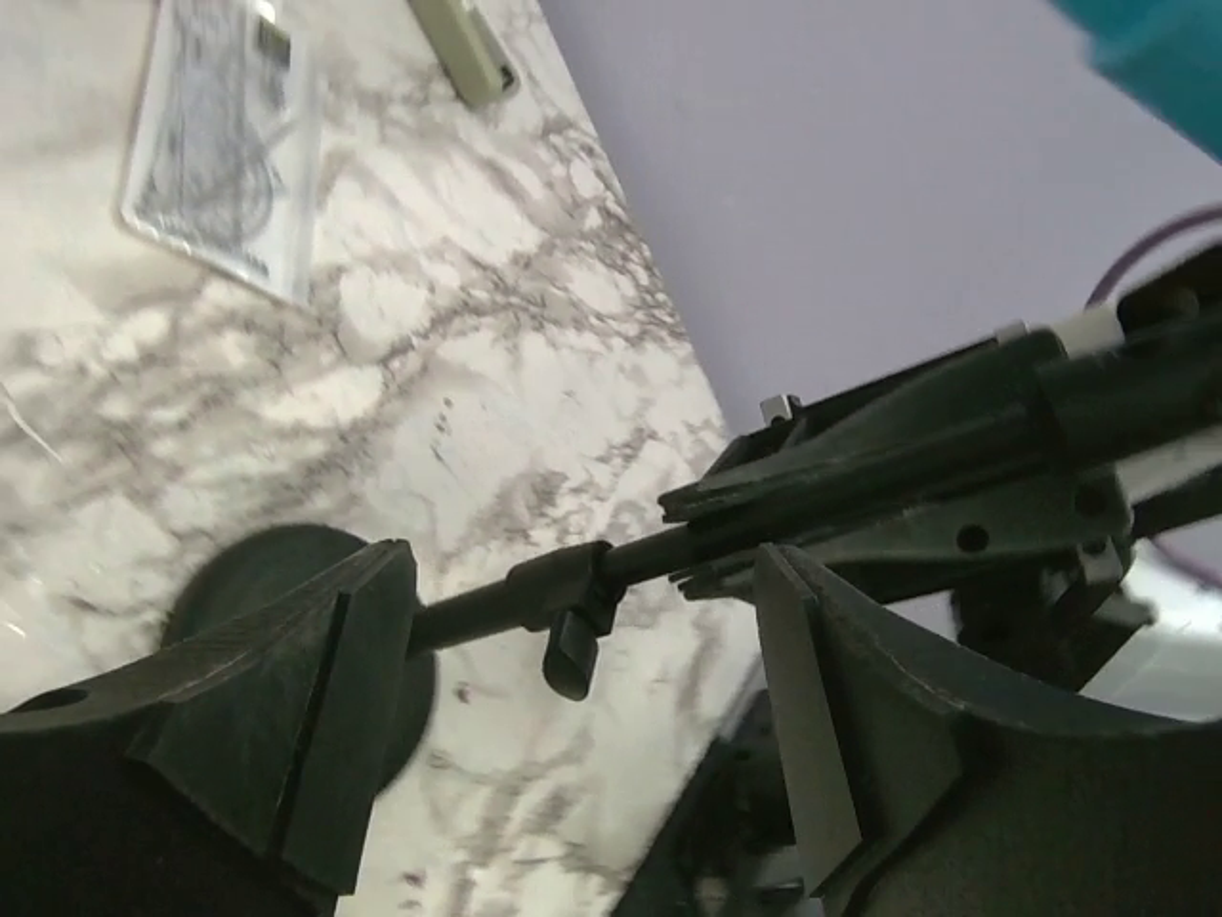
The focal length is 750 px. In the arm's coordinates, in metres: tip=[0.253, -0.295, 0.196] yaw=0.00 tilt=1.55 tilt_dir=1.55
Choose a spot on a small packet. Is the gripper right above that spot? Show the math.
Small packet: pixel (222, 167)
Spot straight below the gripper: (163, 745)
Error right in the image: about -0.070 m (measured parallel to the ground, though from here the point appears right of the landing spot)
Error up in the image: about 0.235 m
Image right, in the arm's axes = (cos(yaw), sin(yaw)) = (cos(0.00), sin(0.00)) = (1.000, 0.000)
Image up, in the arm's axes = (-sin(yaw), cos(yaw)) = (0.000, 1.000)
Move = error right * image right + error up * image up = -0.070 * (1.000, 0.000) + 0.235 * (0.000, 1.000) = (-0.070, 0.235) m
Target = tip + move = (0.253, -0.295) + (-0.070, 0.235) = (0.183, -0.060) m
Length of the move = sqrt((-0.070)^2 + 0.235^2) = 0.245 m
Lined up (within 0.02 m)? 0.245 >= 0.02, so no
